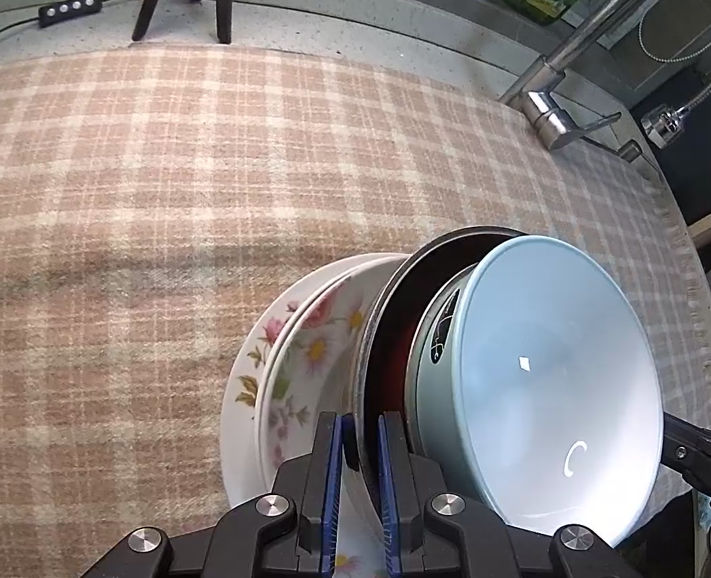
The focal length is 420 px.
What is the depth value of the dark metal bowl at pixel (388, 339)? I need it in cm. Reply in plain English.
Answer: About 13.1 centimeters from the camera.
Kindly provide the distance between the pale blue bowl at pixel (559, 380) and the spot at (222, 267). I need it in cm. Reply in plain English.
Answer: 17.2 centimeters
distance camera the chrome faucet at pixel (600, 18)
I need it in cm. Reply in plain English.
Answer: Looks like 28.7 centimeters.
closest to cam between the pale blue bowl at pixel (559, 380) and the floral plates at pixel (294, 367)? Reply in plain English.
Answer: The pale blue bowl is in front.
Quick sanity check: the spot at (84, 305) more than 9 centimeters out from the camera?
Answer: Yes
depth of the spot at (5, 336)
I need it in cm. Reply in plain English.
Answer: It's roughly 15.7 centimeters from the lens.
I want to know how far the spot at (161, 12) is from the camera. I need it in cm. Reply in plain English.
Answer: 32.4 centimeters, roughly.
